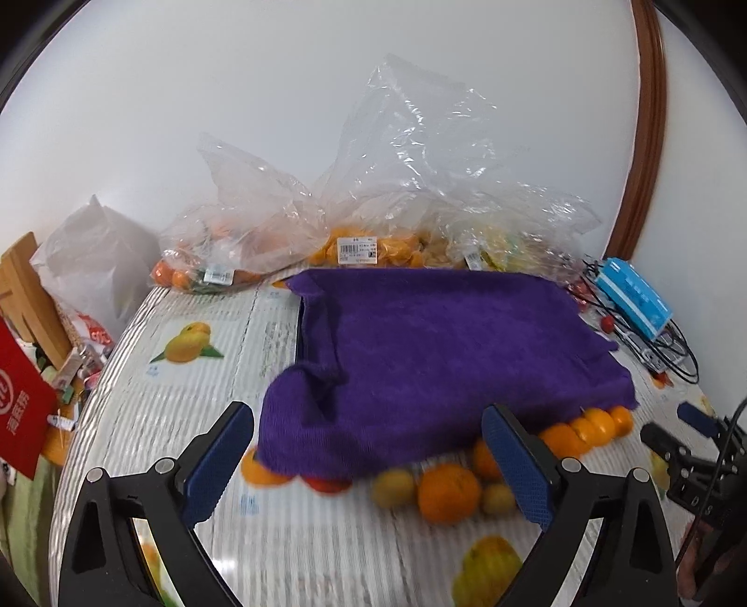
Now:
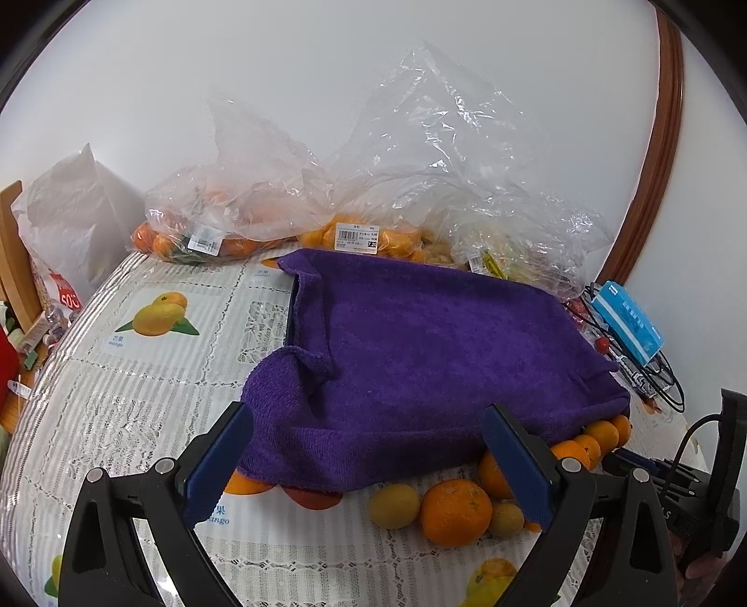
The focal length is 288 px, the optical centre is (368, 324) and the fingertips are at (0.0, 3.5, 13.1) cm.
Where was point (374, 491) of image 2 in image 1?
[377, 478]
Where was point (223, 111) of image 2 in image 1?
[215, 155]
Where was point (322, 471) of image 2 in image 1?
[333, 463]
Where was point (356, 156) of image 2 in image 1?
[341, 180]
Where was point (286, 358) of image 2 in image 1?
[296, 371]
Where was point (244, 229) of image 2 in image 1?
[251, 260]
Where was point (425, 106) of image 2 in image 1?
[395, 124]
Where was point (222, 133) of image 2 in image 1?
[218, 174]
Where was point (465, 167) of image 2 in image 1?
[437, 180]
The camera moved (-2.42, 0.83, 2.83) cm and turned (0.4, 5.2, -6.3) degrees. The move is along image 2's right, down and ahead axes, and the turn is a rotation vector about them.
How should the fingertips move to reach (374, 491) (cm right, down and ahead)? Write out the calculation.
Match in image 1: (377, 478)
Lens distortion: large, but it has little effect on this depth
Corrected for the turn = (377, 478) rotated by (-0.4, -5.2, 6.3) degrees = (334, 480)
Parallax in x = 334 - 374 = -40 px
Pixels from centre = 334 - 368 = -34 px
Depth = (focal length × move right - pixels from centre × move ahead) / parallax = (288 × (-2.42) - (-34) × 2.83) / (-40) = (-696.96 - (-96.22)) / (-40) = -600.74 / (-40) = 15.0 cm
Right of the camera ≈ 0.3 cm
Down from the camera ≈ 9.9 cm
From the fingertips = (right, down, depth) - fingertips = (0.3, 9.9, 15.0) - (0.0, 3.5, 13.1) = (0.3, 6.4, 1.9) cm
If I closed now, would that point be between the fingertips? no
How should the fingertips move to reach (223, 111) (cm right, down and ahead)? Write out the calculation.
Match in image 1: (215, 155)
Lens distortion: too large to triangulate
Depth ≈ 17.9 cm
Right of the camera ≈ -13.0 cm
Down from the camera ≈ -19.0 cm
From the fingertips = (right, down, depth) - fingertips = (-13.0, -19.0, 17.9) - (0.0, 3.5, 13.1) = (-13.0, -22.5, 4.8) cm
If I closed now, would that point be between the fingertips? no
